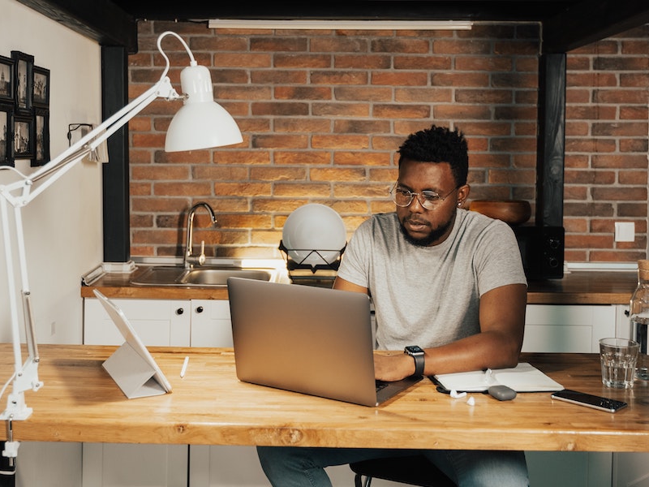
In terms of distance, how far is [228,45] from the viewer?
3.63 meters

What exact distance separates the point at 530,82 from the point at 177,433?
109 inches

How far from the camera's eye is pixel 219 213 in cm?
372

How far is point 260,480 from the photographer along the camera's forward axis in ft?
8.87

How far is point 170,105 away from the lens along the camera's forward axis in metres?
3.64

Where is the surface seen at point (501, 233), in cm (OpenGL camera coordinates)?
(54, 3, -224)

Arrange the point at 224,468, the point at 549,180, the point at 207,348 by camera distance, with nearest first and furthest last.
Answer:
the point at 207,348, the point at 224,468, the point at 549,180

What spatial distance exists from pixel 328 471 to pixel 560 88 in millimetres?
2094

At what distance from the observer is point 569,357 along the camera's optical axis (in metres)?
2.10

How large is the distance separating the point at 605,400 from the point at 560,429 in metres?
0.22

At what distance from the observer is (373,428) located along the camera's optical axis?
61.0 inches

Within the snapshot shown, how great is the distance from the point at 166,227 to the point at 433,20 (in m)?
1.65

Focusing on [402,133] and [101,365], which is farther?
[402,133]

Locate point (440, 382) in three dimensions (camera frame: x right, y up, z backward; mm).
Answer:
(287, -343, -1823)

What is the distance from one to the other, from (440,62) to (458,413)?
239 cm

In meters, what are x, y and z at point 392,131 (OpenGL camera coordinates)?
(0.34, 0.56, -3.67)

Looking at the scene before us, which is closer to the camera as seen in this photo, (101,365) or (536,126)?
(101,365)

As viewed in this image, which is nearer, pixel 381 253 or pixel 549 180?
pixel 381 253

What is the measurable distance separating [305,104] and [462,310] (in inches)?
68.4

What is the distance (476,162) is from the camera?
3701 mm

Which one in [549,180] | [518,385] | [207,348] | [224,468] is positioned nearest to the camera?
[518,385]

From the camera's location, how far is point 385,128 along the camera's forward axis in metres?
3.67

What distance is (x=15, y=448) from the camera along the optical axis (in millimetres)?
1544
